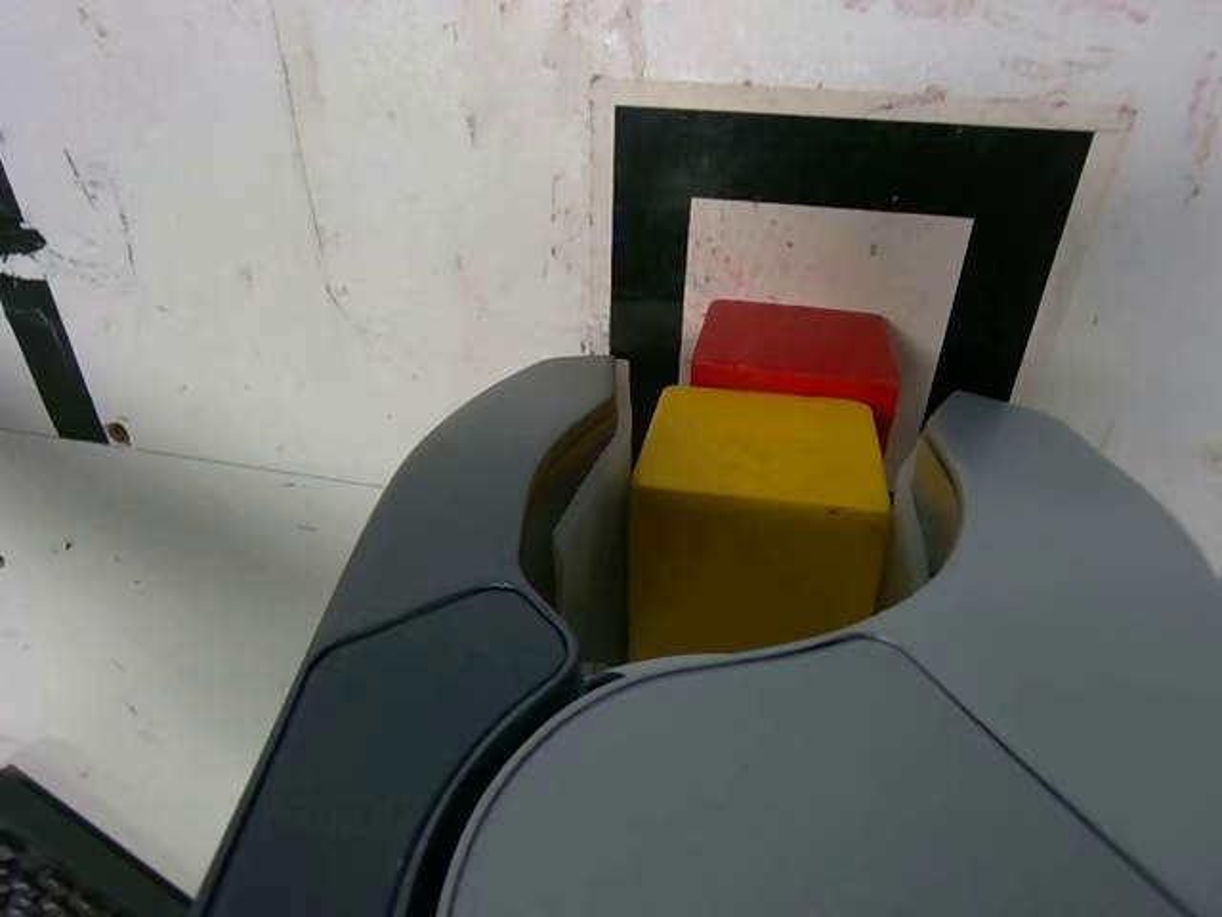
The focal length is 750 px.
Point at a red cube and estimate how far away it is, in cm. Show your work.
Pixel: (753, 344)
Opposite edges: (704, 323), (899, 387)
Size in pixels = sqrt((899 - 704)^2 + (387 - 323)^2) = 205 px
Physical size ≈ 4.4 cm
Depth = focal length * physical size / size in pixels = 750 * 4.4 / 205 = 16.1 cm
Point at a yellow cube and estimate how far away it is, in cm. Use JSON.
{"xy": [760, 507], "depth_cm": 11.3}
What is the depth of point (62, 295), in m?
0.22
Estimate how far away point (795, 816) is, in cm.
5.3
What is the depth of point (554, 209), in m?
0.17
